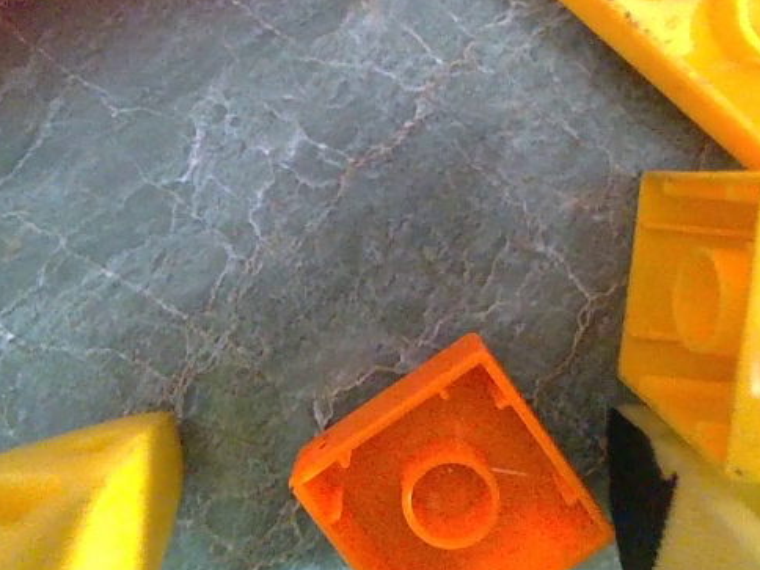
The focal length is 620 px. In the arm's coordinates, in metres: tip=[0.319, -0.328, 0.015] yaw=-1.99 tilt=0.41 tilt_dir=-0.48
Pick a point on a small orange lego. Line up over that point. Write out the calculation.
Small orange lego: pixel (451, 484)
Spot straight below the gripper: (387, 440)
Offset right in the image ~ 0.009 m
Offset up in the image ~ -0.004 m
Image right, in the arm's axes = (cos(yaw), sin(yaw)) = (cos(-1.99), sin(-1.99)) = (-0.407, -0.913)
Image up, in the arm's axes = (-sin(yaw), cos(yaw)) = (0.913, -0.407)
Move = offset right * image right + offset up * image up = 0.009 * (-0.407, -0.913) + (-0.004) * (0.913, -0.407) = (-0.007, -0.007) m
Target = tip + move = (0.319, -0.328) + (-0.007, -0.007) = (0.312, -0.335) m
Length of the move = sqrt((-0.007)**2 + (-0.007)**2) = 0.010 m
Lined up already (within 0.02 m)? 0.010 < 0.02, so yes
